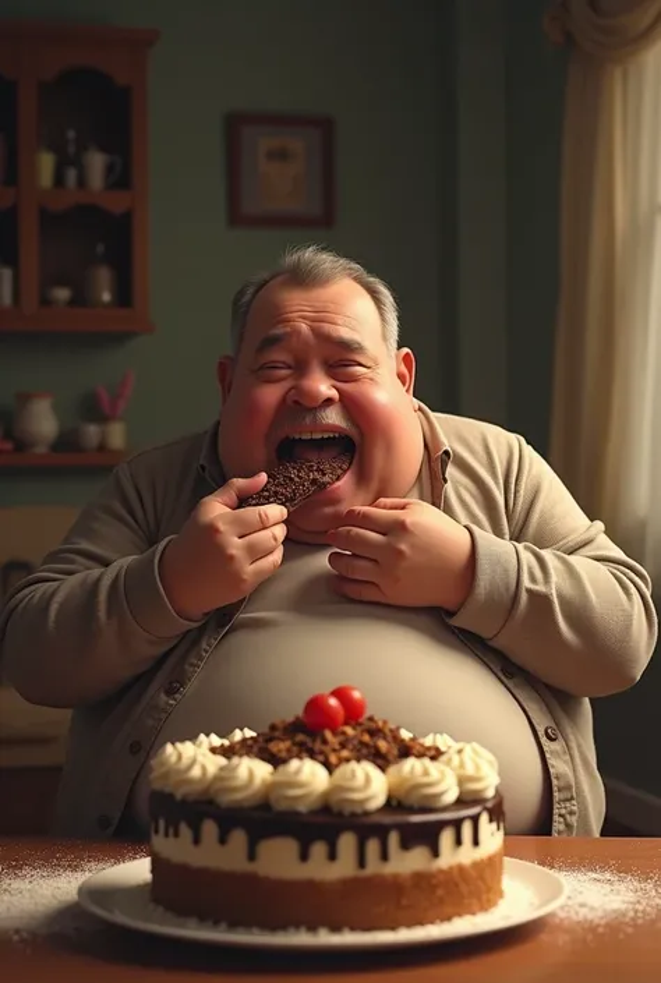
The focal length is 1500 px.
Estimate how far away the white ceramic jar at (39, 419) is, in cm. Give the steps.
Edges: (36, 392), (36, 453)
Physical size ≈ 18.7 cm
Apparent size = 453 − 392 = 61 px
Depth = focal length × physical size / apparent size = 1500 × 18.7 / 61 = 459.8 cm
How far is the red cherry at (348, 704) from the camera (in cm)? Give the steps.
Edges: (340, 685), (360, 722)
Physical size ≈ 3.3 cm
Apparent size = √((360 − 340)² + (722 − 685)²) = 42 px
Depth = focal length × physical size / apparent size = 1500 × 3.3 / 42 = 117.9 cm
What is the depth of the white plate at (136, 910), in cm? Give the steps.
Edges: (77, 901), (565, 901)
Physical size ≈ 36.0 cm
Apparent size = 565 − 77 = 488 px
Depth = focal length × physical size / apparent size = 1500 × 36.0 / 488 = 110.7 cm
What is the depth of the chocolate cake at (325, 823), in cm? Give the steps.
Edges: (148, 808), (502, 808)
Physical size ≈ 25.7 cm
Apparent size = 502 − 148 = 354 px
Depth = focal length × physical size / apparent size = 1500 × 25.7 / 354 = 108.9 cm
